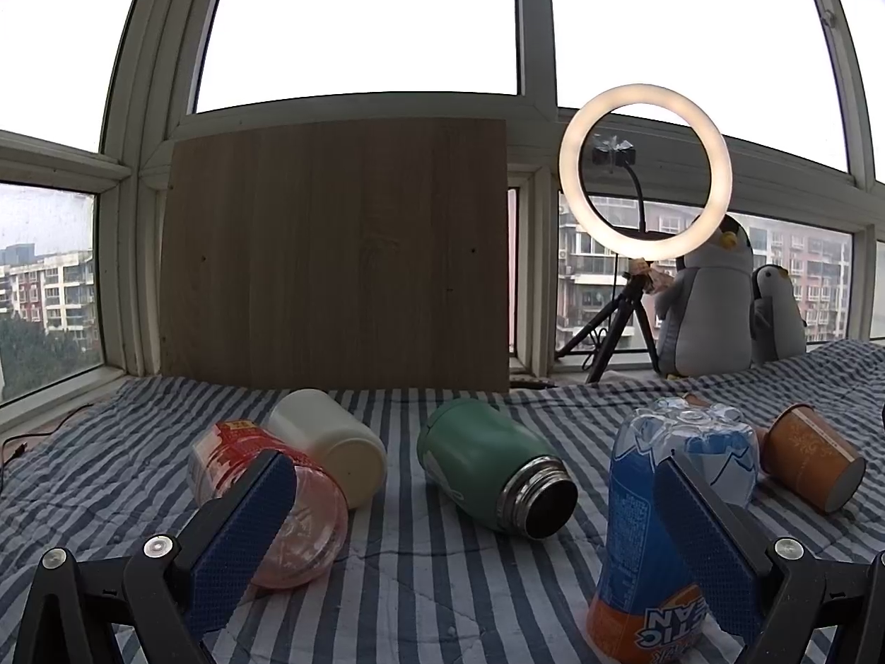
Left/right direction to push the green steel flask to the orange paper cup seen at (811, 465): right.
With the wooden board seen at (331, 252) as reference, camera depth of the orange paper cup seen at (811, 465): closer.
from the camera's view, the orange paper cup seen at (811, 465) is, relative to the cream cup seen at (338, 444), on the right.
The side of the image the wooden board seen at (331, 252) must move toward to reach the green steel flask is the right.
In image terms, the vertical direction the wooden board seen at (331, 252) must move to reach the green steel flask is down.
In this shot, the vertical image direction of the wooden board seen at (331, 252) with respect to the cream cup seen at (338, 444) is up.
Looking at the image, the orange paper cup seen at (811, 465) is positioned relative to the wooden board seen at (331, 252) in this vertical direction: down.
